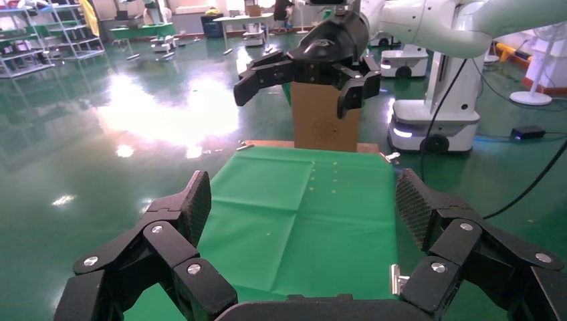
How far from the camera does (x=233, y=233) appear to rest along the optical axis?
2.264 ft

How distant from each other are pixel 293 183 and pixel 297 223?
6.33 inches

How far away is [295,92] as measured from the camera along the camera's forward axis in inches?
53.04

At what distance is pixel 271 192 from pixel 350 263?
0.293 metres

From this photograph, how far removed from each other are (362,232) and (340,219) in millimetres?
64

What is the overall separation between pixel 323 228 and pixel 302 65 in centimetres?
49.1

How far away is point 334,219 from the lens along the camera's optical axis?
734 millimetres

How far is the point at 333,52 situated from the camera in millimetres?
298

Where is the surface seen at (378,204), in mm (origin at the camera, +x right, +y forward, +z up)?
(254, 782, -108)

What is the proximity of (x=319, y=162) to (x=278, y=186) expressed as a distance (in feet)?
0.585

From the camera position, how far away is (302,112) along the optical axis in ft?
4.570

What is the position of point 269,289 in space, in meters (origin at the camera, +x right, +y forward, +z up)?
(-0.030, 0.569, -0.246)

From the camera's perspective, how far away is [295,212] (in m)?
0.754

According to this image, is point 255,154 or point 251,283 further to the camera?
point 255,154

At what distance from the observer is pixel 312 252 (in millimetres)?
648

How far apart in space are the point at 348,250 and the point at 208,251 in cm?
31.2

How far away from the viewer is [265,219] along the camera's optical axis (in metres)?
0.729

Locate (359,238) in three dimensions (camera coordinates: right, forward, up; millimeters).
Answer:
(177, 685, -175)

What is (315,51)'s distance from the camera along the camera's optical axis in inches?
11.79
